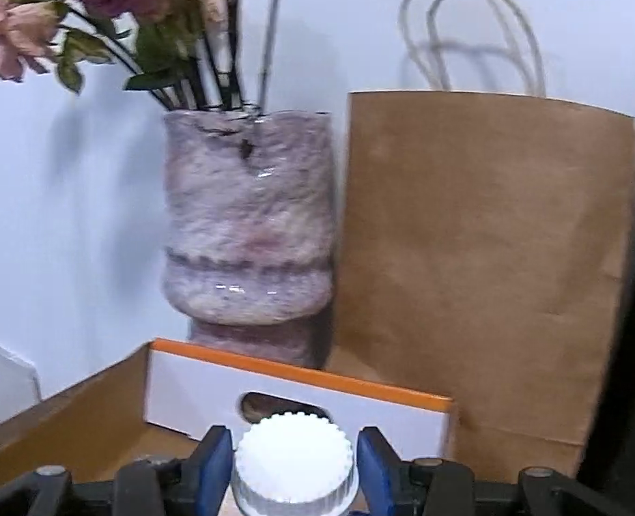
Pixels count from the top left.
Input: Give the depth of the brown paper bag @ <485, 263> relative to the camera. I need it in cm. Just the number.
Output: 31.5
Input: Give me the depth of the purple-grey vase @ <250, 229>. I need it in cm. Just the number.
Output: 33.4
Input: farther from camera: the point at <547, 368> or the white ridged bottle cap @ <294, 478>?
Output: point at <547, 368>
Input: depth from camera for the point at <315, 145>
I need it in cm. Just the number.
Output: 34.5
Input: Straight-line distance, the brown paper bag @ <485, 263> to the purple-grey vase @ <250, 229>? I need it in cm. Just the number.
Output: 15.5
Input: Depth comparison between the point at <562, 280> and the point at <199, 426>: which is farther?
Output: point at <199, 426>
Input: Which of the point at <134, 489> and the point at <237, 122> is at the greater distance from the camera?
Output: point at <237, 122>
